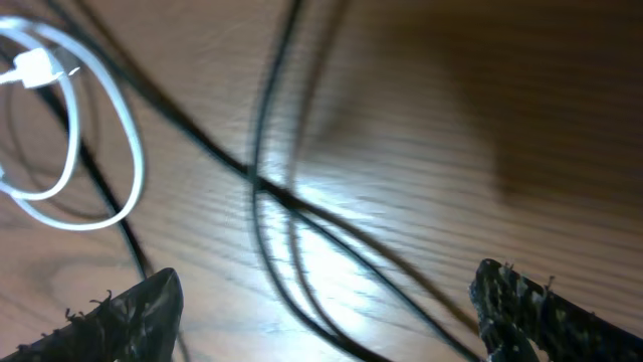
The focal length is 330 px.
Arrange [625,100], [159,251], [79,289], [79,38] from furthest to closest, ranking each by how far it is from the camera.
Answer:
[79,289] → [159,251] → [79,38] → [625,100]

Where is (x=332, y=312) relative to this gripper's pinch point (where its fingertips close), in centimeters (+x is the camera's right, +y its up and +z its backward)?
(0.7, -2.9, -6.1)

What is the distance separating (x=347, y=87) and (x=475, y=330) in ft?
0.381

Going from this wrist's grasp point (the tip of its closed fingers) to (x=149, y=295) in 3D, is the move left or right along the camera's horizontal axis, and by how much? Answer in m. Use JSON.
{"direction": "left", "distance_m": 0.040}

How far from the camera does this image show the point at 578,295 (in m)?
0.124

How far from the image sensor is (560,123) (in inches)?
4.24

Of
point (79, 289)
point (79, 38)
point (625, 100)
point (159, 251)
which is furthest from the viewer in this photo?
point (79, 289)

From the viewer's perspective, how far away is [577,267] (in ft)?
0.397

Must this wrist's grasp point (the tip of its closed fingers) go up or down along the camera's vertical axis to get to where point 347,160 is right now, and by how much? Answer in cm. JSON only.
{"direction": "up", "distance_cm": 4.3}

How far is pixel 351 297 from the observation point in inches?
5.93

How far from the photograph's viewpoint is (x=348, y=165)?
131 millimetres

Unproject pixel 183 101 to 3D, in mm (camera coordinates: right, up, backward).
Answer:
(-59, 34, -141)

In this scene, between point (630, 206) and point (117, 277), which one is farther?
point (117, 277)

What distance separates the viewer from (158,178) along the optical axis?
0.158 meters

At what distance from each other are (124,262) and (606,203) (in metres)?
0.224

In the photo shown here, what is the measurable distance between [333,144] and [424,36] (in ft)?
0.164

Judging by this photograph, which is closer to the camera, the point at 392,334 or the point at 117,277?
the point at 392,334

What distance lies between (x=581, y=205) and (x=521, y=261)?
0.095ft

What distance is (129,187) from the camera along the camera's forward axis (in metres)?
0.164

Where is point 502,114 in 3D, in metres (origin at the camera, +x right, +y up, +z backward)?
(0.063, 0.022, -0.111)

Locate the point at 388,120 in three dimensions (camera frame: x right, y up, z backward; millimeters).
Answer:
(26, 22, -122)

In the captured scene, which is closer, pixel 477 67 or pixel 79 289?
pixel 477 67

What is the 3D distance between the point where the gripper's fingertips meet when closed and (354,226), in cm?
4.9

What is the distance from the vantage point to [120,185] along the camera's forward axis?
0.165 meters

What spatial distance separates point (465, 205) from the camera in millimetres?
124

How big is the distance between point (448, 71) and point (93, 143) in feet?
0.541

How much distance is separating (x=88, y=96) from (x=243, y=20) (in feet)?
0.286
